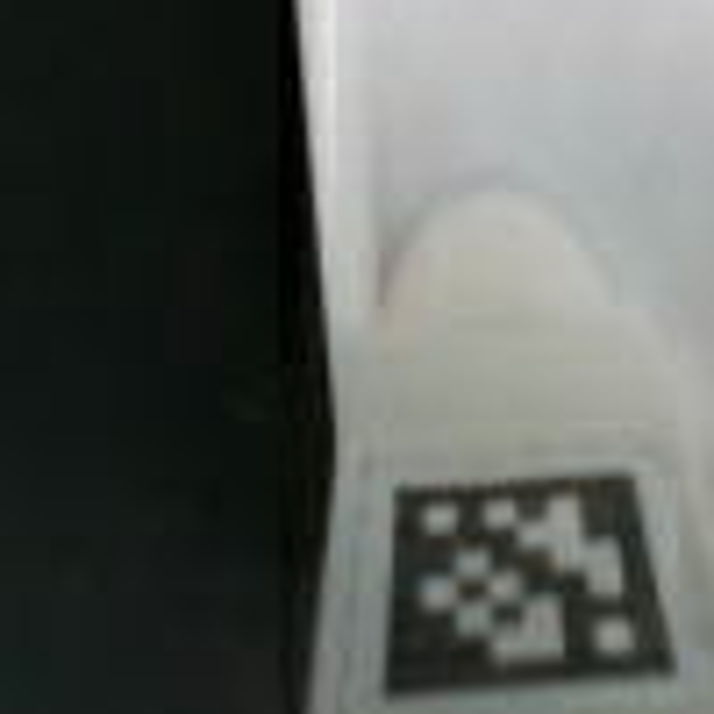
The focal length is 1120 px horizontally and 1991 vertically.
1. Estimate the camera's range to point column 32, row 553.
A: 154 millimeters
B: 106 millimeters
A
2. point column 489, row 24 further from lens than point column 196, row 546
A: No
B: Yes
A
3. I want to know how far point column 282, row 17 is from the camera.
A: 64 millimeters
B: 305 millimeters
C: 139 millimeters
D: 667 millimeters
C
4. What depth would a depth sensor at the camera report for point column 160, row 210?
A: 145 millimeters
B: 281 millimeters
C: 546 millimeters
A
